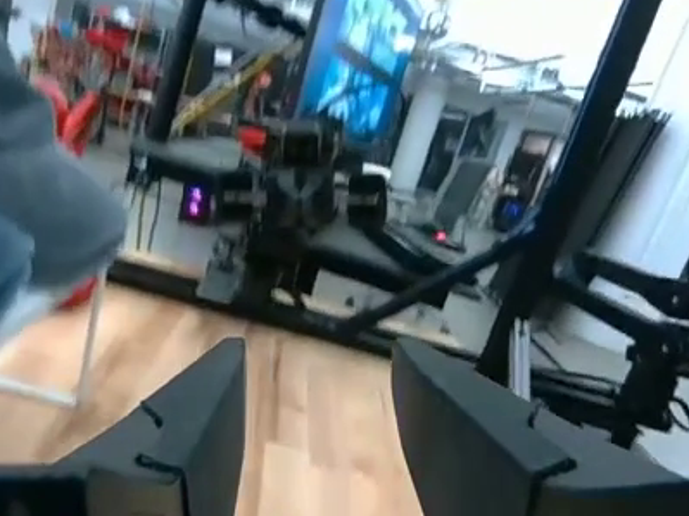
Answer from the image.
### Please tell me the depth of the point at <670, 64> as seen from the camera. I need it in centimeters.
413.5 cm

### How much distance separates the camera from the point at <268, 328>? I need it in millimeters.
791 mm

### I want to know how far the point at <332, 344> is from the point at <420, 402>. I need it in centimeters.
72.9 cm

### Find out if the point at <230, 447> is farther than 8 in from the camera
no

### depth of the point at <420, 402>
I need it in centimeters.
9.2 cm

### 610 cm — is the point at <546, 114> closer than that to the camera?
yes

